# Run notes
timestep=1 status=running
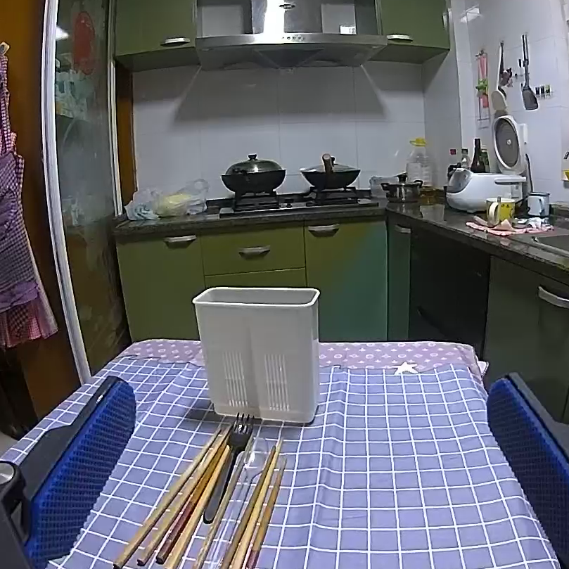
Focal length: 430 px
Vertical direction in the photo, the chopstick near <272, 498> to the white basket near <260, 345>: up.
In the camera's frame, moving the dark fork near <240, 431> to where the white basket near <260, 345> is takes 2.7 centimetres right, 11.0 centimetres up and 0.3 centimetres back.
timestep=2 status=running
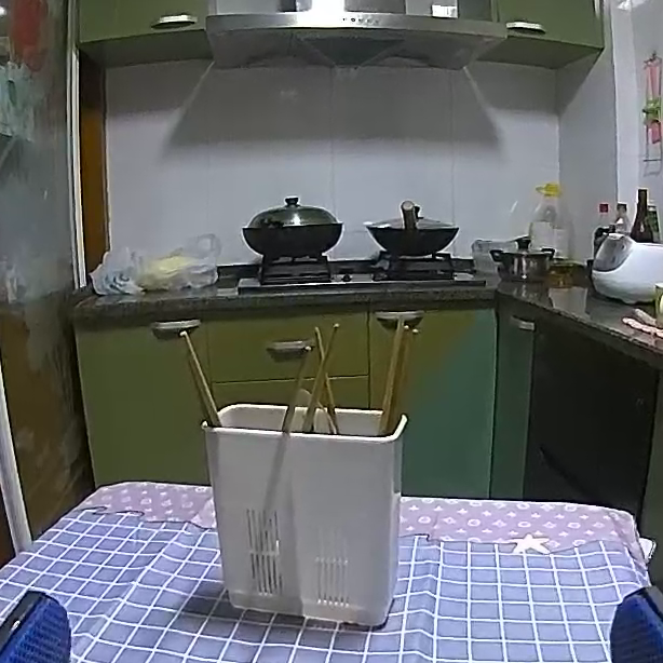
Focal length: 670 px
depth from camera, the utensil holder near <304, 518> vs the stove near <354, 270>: closer
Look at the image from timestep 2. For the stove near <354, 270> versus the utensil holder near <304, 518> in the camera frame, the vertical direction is up.
